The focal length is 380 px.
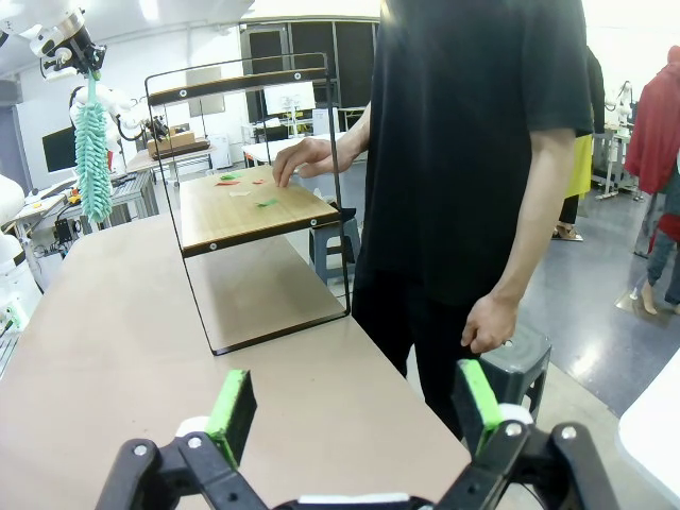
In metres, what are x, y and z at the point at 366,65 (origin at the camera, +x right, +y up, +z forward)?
(0.555, 4.266, 7.366)

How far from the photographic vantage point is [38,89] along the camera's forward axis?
15.025ft

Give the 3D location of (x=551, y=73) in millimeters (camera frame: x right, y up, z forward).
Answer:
(262, 238, 380)

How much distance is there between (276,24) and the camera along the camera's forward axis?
633.7cm

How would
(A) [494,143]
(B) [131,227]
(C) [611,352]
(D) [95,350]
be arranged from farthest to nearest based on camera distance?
(C) [611,352] > (B) [131,227] > (D) [95,350] > (A) [494,143]

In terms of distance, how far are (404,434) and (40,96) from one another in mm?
7423

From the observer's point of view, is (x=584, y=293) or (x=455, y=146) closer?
(x=455, y=146)

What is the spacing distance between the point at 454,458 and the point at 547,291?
2.253 meters

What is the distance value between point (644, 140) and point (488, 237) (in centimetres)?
179.6

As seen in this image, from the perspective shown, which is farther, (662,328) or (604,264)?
(604,264)

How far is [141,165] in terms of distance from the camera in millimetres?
2167

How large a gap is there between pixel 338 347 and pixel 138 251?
0.642m

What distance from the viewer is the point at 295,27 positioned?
6.548 meters

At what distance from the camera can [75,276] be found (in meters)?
0.781

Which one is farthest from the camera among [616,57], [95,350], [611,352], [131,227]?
[616,57]

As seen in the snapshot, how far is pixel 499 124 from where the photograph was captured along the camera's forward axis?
1.505 ft

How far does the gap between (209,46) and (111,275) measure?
6402 millimetres

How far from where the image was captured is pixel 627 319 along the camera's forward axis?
71.91 inches

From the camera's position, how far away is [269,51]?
6.532 metres

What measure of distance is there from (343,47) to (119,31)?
4.495 m

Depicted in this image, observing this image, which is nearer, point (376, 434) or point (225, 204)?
point (376, 434)

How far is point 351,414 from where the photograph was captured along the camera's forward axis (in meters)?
0.394

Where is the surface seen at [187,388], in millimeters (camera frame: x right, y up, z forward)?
(-194, -156, 445)
